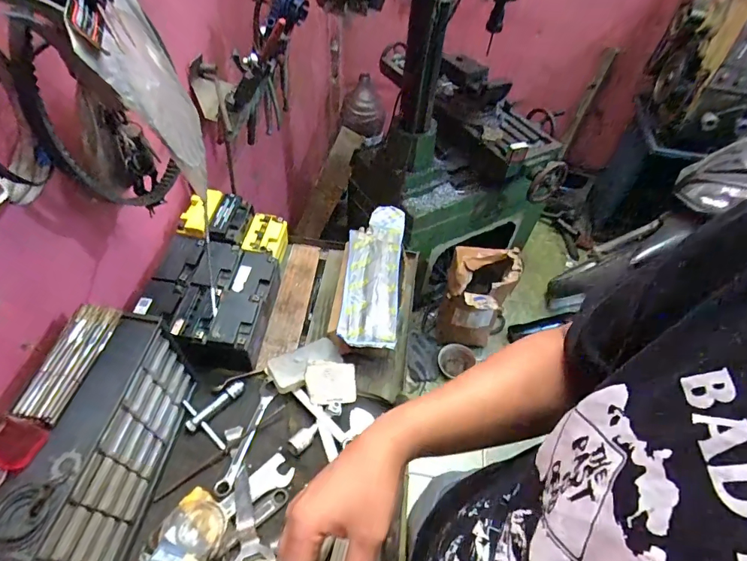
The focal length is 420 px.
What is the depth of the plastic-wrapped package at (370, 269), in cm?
87.4
